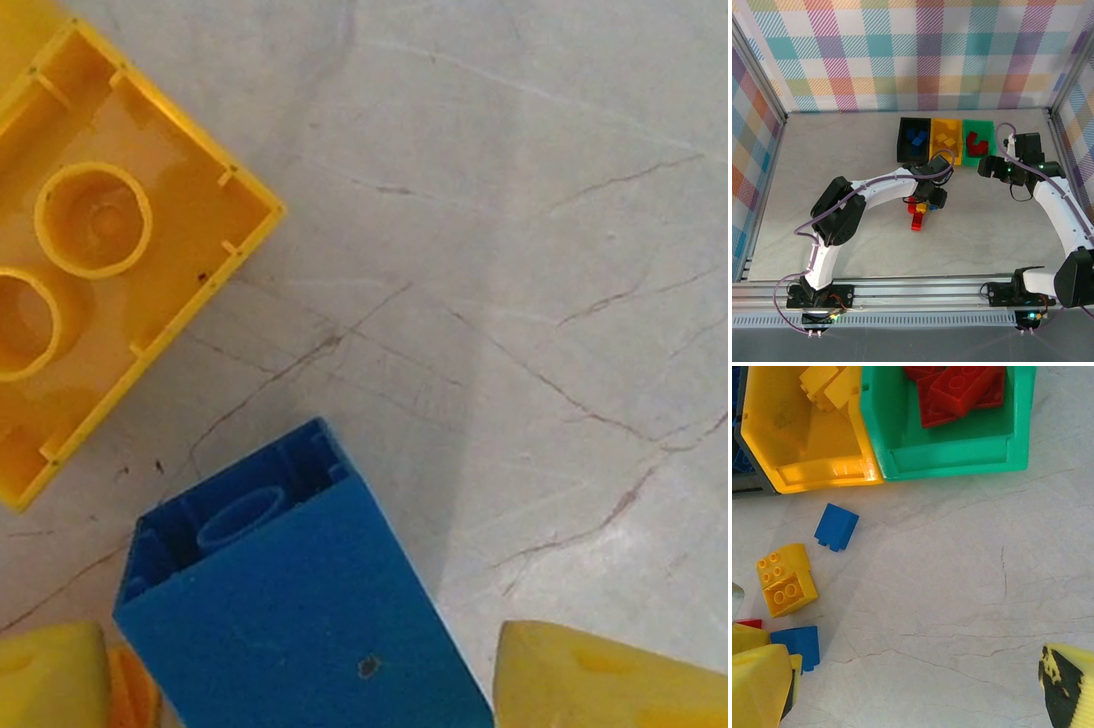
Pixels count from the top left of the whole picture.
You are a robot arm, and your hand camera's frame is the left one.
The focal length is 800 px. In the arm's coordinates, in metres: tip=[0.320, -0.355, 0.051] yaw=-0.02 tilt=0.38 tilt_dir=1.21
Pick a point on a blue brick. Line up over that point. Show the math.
Blue brick: at (299, 645)
Spot straight below the gripper: (302, 665)
Gap right in the picture ~ -0.001 m
Gap up in the picture ~ 0.004 m
Picture right, in the arm's axes = (cos(yaw), sin(yaw)) = (cos(-0.02), sin(-0.02)) = (1.000, -0.020)
Picture up, in the arm's axes = (-sin(yaw), cos(yaw)) = (0.020, 1.000)
Move = gap right * picture right + gap up * picture up = -0.001 * (1.000, -0.020) + 0.004 * (0.020, 1.000) = (-0.001, 0.004) m
Target = tip + move = (0.320, -0.355) + (-0.001, 0.004) = (0.319, -0.351) m
Distance to move = sqrt((-0.001)**2 + 0.004**2) = 0.004 m
Lined up already (within 0.02 m)? 0.004 < 0.02, so yes
